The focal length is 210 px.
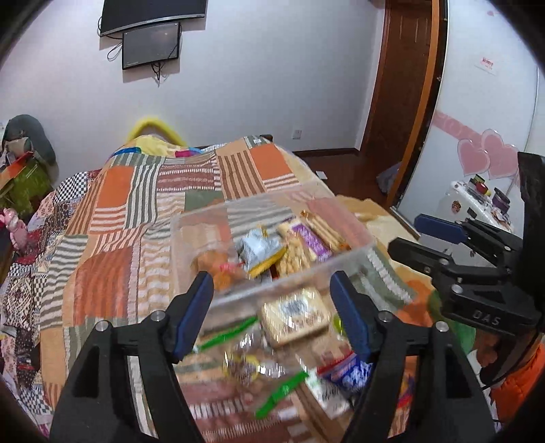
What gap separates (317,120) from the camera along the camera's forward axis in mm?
1805

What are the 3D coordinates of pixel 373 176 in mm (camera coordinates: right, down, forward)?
(983, -432, 1864)

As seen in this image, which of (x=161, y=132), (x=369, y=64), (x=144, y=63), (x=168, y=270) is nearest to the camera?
(x=168, y=270)

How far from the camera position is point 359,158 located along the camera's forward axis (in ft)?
7.12

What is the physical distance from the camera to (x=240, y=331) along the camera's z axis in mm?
203

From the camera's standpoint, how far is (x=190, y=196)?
535mm

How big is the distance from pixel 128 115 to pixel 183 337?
62.31 inches

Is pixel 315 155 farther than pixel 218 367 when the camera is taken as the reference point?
Yes

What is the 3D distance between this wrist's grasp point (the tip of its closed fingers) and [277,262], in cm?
14.6

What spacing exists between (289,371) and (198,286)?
147mm

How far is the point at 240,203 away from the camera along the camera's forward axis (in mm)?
315

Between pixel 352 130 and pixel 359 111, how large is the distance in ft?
0.82

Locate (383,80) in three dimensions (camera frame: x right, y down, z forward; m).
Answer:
(1.105, -1.411, 1.546)

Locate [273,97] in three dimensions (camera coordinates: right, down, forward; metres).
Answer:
(0.003, -0.995, 1.489)

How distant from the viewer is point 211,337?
0.733 feet

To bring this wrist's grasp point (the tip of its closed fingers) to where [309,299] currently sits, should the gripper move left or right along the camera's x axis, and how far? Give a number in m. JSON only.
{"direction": "right", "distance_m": 0.042}

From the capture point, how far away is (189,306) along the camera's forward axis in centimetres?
8.3

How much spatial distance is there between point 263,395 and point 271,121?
178.9 centimetres

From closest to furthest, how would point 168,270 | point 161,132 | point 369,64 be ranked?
point 168,270 < point 161,132 < point 369,64

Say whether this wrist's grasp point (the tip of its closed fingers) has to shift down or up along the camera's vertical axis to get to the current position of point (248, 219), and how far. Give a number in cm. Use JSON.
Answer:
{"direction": "up", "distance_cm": 3.6}

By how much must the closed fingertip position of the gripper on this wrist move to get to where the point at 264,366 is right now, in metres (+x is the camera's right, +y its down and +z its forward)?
(-0.009, 0.109, 0.040)

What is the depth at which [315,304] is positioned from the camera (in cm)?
22.4

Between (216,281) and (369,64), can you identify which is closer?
(216,281)

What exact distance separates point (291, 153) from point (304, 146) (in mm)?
1351

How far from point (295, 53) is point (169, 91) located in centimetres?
101.8

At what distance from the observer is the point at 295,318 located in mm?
211

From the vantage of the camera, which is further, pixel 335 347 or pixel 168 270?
pixel 168 270
